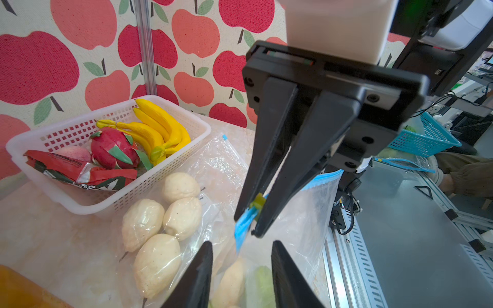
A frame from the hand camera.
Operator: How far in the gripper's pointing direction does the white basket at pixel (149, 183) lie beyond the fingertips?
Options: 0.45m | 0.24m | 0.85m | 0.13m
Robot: 0.24m
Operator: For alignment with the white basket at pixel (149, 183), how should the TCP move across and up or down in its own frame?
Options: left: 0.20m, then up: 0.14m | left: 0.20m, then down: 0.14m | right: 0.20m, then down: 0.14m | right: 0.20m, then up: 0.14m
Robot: left: 0.20m, then down: 0.14m
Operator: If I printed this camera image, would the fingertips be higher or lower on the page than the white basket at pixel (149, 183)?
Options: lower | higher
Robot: lower
